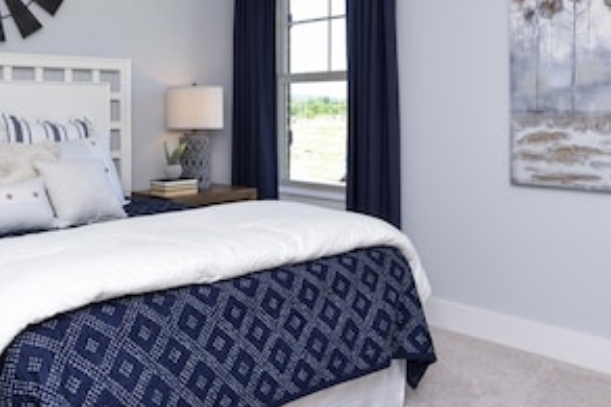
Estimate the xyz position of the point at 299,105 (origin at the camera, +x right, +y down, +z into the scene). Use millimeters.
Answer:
(-50, -683, 4729)

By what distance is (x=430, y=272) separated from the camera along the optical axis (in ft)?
13.0

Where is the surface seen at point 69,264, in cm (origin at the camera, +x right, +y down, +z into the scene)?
(-64, 16, 186)

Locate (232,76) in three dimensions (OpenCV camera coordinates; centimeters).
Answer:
(-53, -91, 484)

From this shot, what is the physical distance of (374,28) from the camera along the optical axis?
3.89 meters

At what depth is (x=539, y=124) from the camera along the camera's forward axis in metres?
3.40

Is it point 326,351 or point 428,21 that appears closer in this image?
point 326,351

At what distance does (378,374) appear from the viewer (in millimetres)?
2666

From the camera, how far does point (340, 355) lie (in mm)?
2396

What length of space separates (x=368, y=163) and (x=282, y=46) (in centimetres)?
125

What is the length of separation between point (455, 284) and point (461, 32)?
1.35 metres

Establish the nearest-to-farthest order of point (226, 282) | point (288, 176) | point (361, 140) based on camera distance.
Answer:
point (226, 282)
point (361, 140)
point (288, 176)

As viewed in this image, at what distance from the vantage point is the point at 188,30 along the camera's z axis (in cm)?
456

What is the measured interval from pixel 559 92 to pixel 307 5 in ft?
6.32

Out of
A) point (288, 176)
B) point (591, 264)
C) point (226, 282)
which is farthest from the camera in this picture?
point (288, 176)

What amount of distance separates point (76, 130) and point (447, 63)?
2047 mm

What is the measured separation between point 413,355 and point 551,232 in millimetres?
1182

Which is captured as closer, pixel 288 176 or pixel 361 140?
pixel 361 140

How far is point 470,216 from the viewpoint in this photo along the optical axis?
12.3 feet

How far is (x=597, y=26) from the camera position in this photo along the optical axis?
3.16 m

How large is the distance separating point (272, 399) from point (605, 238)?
1880 millimetres

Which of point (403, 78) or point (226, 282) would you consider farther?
point (403, 78)

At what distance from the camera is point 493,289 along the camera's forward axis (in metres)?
3.71
